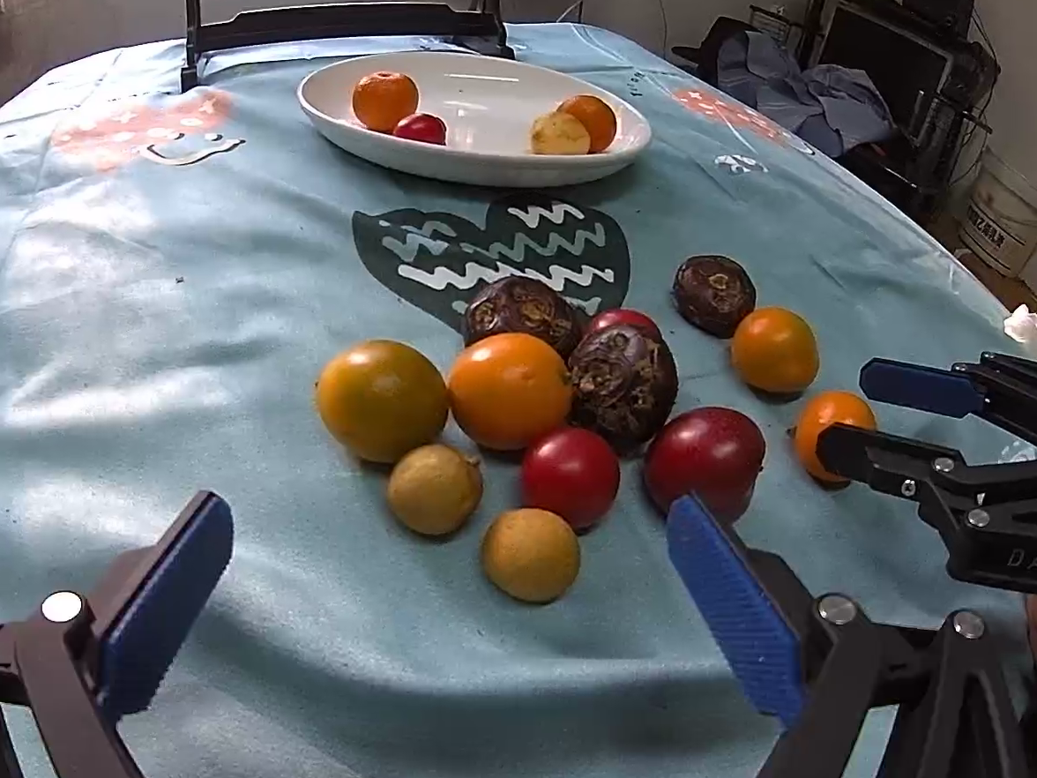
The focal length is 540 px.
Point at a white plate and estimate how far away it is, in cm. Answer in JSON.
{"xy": [489, 100], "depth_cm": 44.0}
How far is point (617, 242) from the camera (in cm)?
28.6
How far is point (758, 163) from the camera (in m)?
0.375
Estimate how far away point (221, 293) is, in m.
0.228
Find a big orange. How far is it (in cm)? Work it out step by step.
Pixel: (509, 387)
Opposite edges: (457, 421), (560, 358)
Size in the image = sqrt((560 - 457)^2 + (421 - 358)^2) = 121 px
Actual size ≈ 3.8 cm
Distance = focal length * actual size / size in the image = 540 * 3.8 / 121 = 17.0 cm
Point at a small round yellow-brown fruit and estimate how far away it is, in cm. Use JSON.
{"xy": [528, 546], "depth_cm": 13.3}
